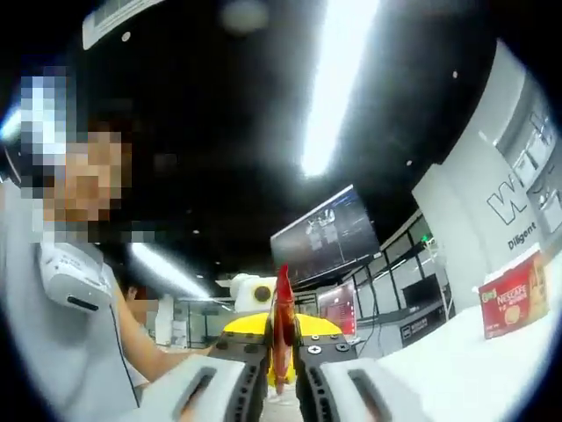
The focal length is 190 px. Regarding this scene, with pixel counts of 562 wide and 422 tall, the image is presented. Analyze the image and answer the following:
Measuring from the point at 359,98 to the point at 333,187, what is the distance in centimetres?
136.7

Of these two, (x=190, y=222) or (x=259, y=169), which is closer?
(x=259, y=169)

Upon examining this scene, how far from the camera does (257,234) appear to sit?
345.6 centimetres

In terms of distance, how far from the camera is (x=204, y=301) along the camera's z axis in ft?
16.957

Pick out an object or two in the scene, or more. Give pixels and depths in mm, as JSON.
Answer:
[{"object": "pouch", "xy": [283, 308], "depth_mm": 97}]

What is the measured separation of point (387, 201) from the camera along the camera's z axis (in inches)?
113.49

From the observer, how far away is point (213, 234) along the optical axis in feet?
10.895

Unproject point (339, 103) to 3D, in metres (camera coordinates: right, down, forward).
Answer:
(0.475, -1.052, 1.253)

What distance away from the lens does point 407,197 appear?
2769mm

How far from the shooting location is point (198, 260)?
4155 mm

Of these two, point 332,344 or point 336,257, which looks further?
point 336,257

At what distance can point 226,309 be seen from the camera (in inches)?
201.97

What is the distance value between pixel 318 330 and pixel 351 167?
8.132 feet

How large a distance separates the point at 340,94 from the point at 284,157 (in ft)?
3.405

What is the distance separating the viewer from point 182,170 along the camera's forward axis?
2045 millimetres

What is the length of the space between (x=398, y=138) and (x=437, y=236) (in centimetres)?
152.5

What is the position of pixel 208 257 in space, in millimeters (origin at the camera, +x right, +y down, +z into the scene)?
(-1736, 679, 4044)

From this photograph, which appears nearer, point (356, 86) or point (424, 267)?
point (356, 86)
